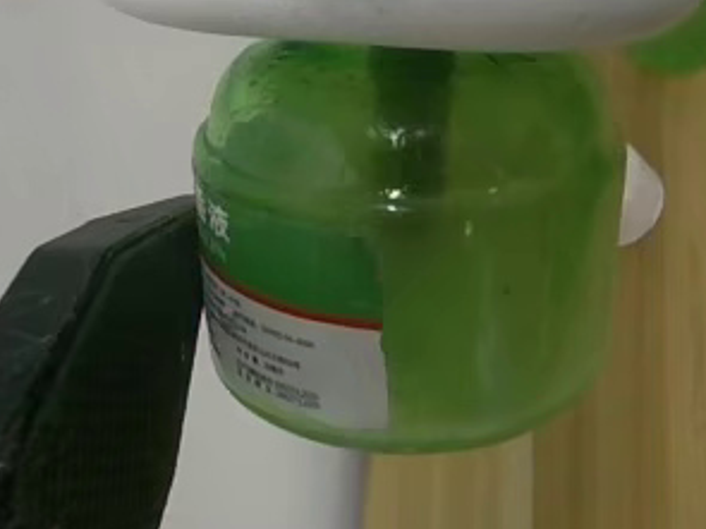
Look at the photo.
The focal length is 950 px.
The spot at x=518, y=484 has a depth from the camera of ten inches.
From the lens, the spot at x=463, y=80 is about three inches away.
Of the spot at x=338, y=398 and the spot at x=92, y=142, the lower depth value goes to the spot at x=338, y=398.
From the spot at x=8, y=436 to the spot at x=518, y=484 it is eight inches.
Depth-wise, of the spot at x=353, y=353 and the spot at x=8, y=436, the nearer is the spot at x=8, y=436.
The green liquid bottle at x=405, y=238 lies at roughly three inches from the camera.
From the green liquid bottle at x=405, y=238 to the spot at x=92, y=142 it is seven inches.
